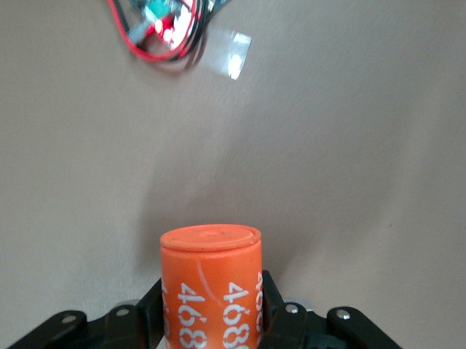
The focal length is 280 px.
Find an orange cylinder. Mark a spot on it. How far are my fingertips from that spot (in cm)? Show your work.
Where the fingertips would meet: pixel (217, 284), depth ≈ 16.4 cm
Orange cylinder: pixel (212, 261), depth ≈ 11.3 cm
Forward = object depth - fingertip depth = 11.3 - 16.4 = -5.1 cm
Right of the fingertips ≈ 0.1 cm
Down from the fingertips ≈ -2.9 cm
Distance = √(forward² + right² + down²) = √((-5.1)² + 0.1² + (-2.9)²) = 5.9 cm
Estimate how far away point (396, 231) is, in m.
0.168
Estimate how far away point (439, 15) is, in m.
0.169
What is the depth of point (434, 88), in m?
0.169
